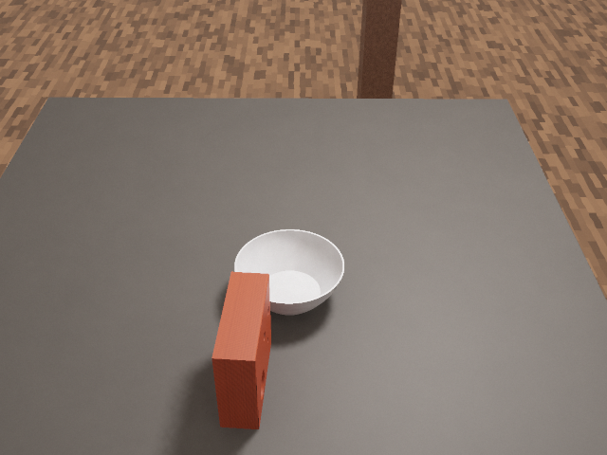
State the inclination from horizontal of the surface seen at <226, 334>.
about 0°
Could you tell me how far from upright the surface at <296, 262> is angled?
about 38°
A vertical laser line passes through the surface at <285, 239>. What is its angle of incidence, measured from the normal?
about 68°
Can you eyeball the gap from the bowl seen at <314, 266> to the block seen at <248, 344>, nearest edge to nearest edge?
about 1.2 cm
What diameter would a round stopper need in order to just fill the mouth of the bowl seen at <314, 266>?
about 10.0 cm
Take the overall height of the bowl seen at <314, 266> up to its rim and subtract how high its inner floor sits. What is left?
about 3.6 cm
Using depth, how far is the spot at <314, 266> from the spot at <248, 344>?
about 18.7 cm
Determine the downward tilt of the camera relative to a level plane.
about 39°
